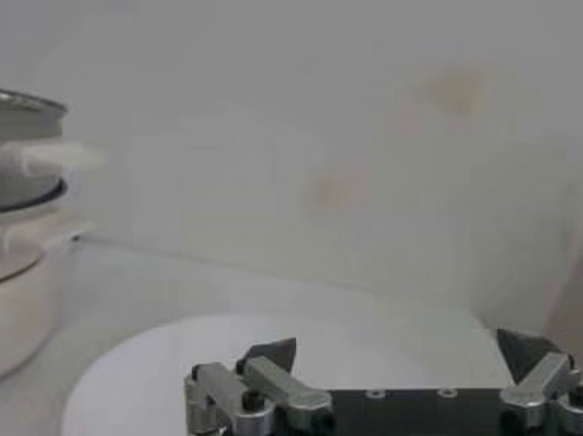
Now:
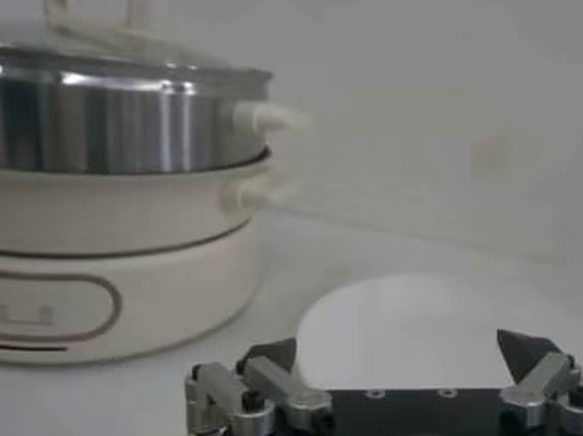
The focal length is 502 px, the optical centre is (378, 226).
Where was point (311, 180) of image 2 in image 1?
[145, 212]
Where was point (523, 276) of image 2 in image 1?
[352, 311]
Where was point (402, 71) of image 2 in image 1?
[239, 108]
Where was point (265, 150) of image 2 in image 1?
[57, 188]
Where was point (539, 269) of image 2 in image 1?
[370, 303]
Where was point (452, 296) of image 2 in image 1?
[269, 335]
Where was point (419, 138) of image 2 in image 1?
[256, 173]
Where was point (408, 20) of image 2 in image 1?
[245, 59]
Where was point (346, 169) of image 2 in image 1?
[182, 202]
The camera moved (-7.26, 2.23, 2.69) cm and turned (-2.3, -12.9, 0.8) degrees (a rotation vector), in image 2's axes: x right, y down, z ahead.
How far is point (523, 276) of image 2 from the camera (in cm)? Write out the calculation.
Match in image 1: (352, 311)
Lens distortion: small
Without the rotation = (352, 311) rotated by (2.3, 12.9, -0.8) degrees = (467, 291)
Shift in x = 467 - 523 = -56 px
Pixels from centre = 467 - 378 = 89 px
Depth = (focal length * move right - pixels from centre * move ahead) / shift = (502 * (-7.26) - 89 * 2.69) / (-56) = (-3644.52 - 239.41) / (-56) = -3883.93 / (-56) = 69.4 cm
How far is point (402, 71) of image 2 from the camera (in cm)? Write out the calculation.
Match in image 1: (239, 108)
Lens distortion: small
Without the rotation = (239, 108) rotated by (2.3, 12.9, -0.8) degrees = (353, 92)
Shift in x = 353 - 402 = -49 px
Pixels from centre = 353 - 378 = -25 px
Depth = (focal length * move right - pixels from centre * move ahead) / shift = (502 * (-7.26) - (-25) * 2.69) / (-49) = (-3644.52 - (-67.25)) / (-49) = -3577.27 / (-49) = 73.0 cm
